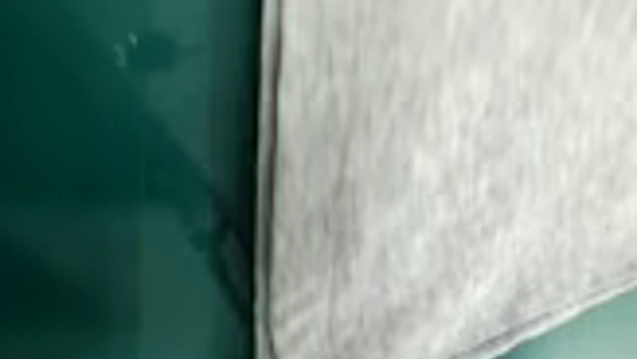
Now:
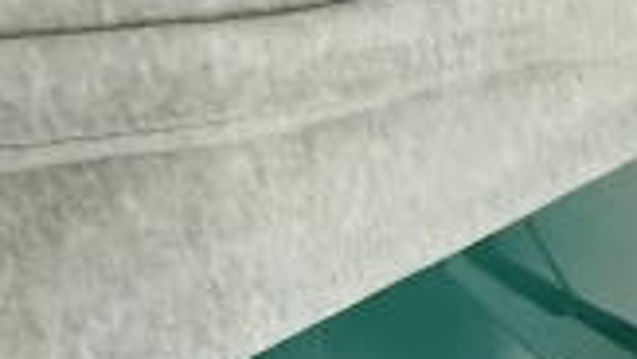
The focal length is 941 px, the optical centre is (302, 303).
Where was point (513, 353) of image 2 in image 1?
out of view
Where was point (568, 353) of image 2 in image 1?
out of view
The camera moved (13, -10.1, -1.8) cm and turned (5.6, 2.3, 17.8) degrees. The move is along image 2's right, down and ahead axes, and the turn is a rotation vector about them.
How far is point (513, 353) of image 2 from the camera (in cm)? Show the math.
Same point in image 1: out of view, so can't triangulate
Depth ~ 41.8 cm
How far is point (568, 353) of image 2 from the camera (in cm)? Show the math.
Same point in image 1: out of view, so can't triangulate
Depth ~ 44.8 cm
